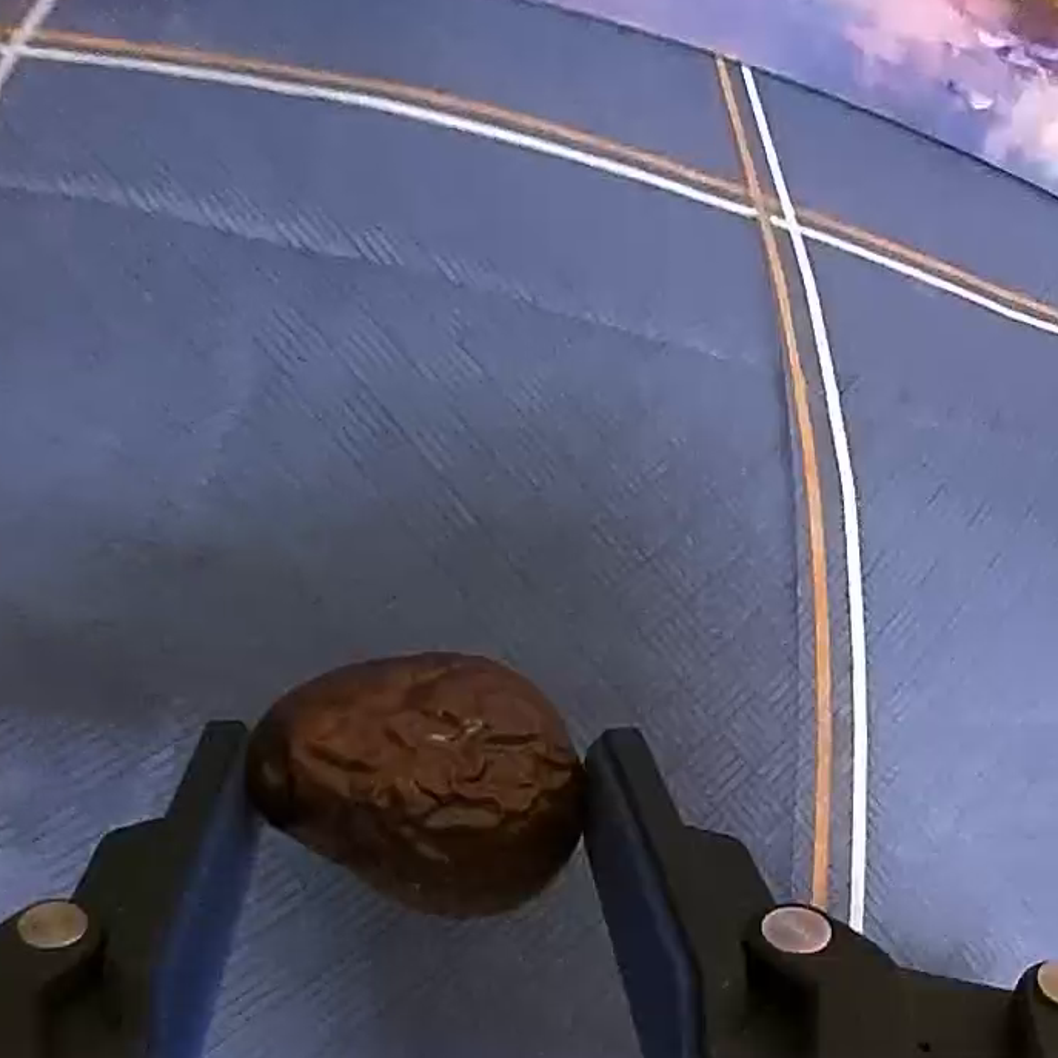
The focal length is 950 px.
Point to the dark wrinkled avocado, then give the depth in inches.
x=421, y=781, 4.1 inches
